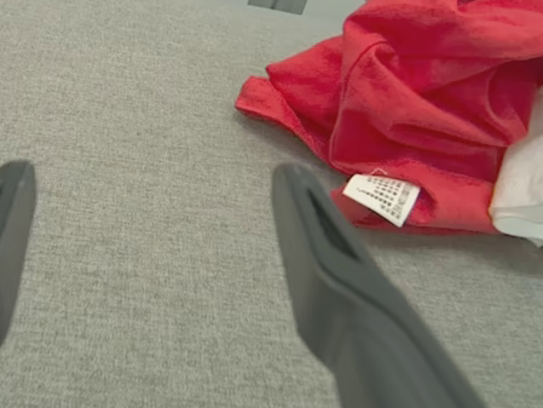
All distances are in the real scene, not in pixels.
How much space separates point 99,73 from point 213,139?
0.240 feet

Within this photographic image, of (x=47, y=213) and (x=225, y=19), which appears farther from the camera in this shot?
(x=225, y=19)

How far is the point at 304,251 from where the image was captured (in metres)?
0.09

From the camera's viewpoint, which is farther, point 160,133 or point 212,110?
point 212,110

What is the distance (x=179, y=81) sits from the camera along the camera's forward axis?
0.32 m

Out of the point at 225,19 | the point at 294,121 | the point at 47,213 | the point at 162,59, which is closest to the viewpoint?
the point at 47,213

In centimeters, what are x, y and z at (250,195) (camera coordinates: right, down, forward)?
(-0.9, -0.4, 26.4)

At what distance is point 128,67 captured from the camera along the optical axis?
1.021ft

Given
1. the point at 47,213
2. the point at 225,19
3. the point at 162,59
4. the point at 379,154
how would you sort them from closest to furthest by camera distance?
the point at 47,213
the point at 379,154
the point at 162,59
the point at 225,19

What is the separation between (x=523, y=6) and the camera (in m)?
0.27

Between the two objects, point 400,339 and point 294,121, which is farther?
point 294,121

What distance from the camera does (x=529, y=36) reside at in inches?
9.47

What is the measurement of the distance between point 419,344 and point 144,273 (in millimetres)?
152

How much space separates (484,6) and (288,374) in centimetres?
16.7

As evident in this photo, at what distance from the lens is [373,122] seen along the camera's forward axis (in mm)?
257

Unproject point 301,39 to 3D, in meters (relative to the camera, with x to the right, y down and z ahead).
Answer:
(0.021, -0.114, 0.413)

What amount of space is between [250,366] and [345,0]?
658 mm

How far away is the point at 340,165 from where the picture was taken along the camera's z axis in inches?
10.86

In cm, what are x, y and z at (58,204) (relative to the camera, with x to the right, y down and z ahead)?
(-8.3, 0.0, 22.3)

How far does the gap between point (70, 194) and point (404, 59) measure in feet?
0.49

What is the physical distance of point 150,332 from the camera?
200 mm

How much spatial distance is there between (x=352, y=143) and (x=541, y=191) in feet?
0.24

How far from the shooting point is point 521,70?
267mm
